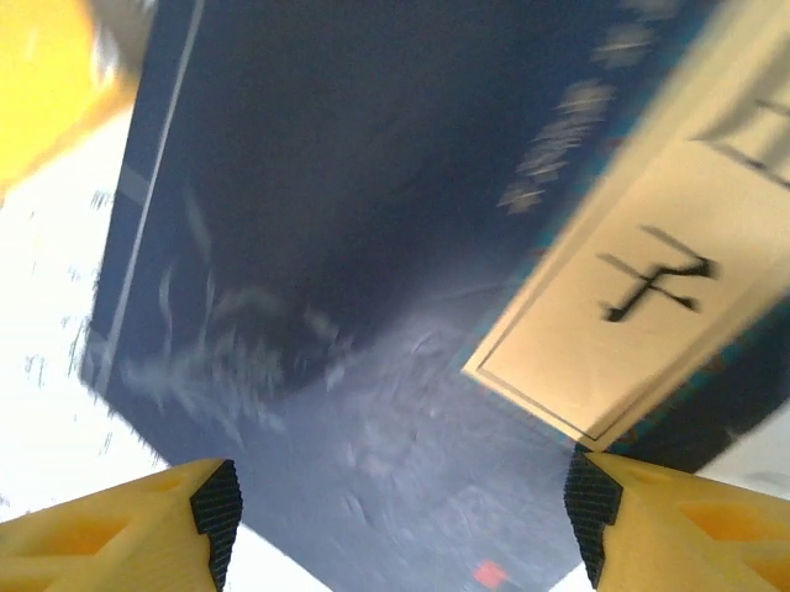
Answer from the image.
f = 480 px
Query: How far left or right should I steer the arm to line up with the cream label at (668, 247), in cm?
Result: Right 4.3 centimeters
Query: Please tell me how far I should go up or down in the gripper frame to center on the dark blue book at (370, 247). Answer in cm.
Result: Up 3.9 centimeters
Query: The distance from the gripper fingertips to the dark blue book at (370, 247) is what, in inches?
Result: 1.8 inches
